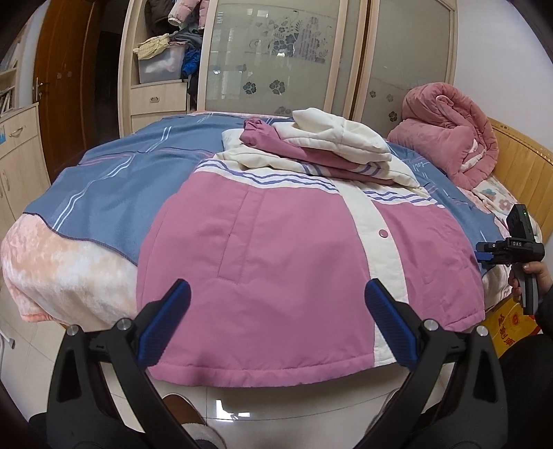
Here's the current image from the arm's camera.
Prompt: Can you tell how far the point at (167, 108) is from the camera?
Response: 109.7 centimeters.

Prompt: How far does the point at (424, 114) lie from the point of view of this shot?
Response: 81.6 centimeters.

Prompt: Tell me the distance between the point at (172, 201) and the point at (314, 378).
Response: 25.2 centimeters.

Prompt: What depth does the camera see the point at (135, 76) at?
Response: 93.4 centimeters.

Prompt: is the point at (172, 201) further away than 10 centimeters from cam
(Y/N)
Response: Y.

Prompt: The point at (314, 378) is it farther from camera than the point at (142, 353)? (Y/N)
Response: Y.

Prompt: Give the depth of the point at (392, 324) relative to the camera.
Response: 7.5 centimeters.

